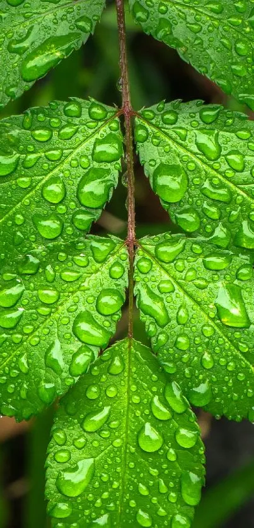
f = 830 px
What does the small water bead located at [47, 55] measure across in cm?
0.4 centimetres.
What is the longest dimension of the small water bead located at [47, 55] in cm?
1.0 centimetres.
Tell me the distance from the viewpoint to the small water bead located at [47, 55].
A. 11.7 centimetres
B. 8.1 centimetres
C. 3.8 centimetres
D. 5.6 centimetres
A. 11.7 centimetres
